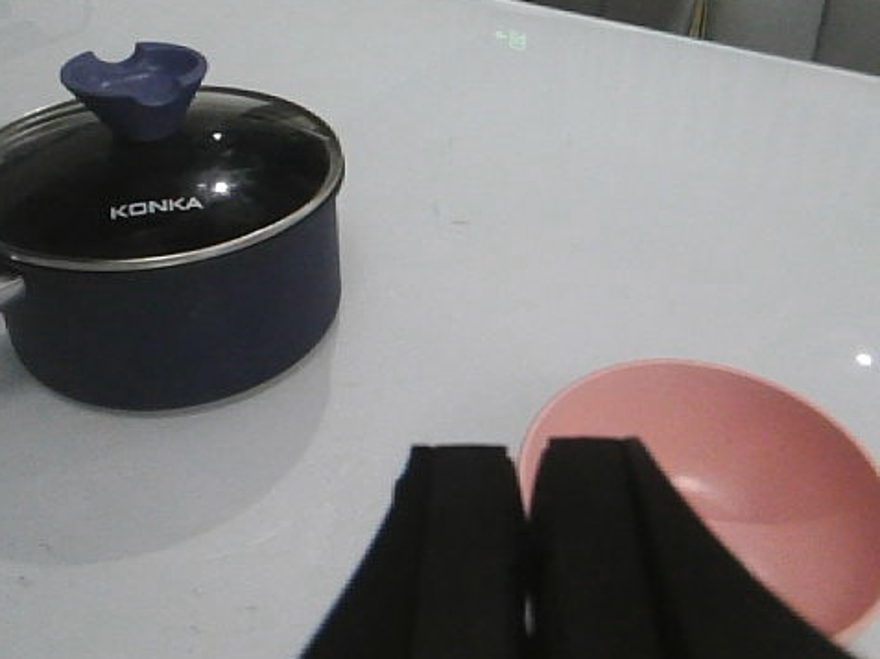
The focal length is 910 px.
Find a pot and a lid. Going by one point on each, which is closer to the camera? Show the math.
Pot: at (148, 220), depth: about 37.8 cm
Lid: at (218, 159), depth: about 41.7 cm
Depths: 37.8 < 41.7
Closer to the camera: pot
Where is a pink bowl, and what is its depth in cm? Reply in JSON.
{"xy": [772, 473], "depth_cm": 37.1}
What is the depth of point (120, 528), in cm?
36.5
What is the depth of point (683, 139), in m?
0.686
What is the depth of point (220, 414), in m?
0.420
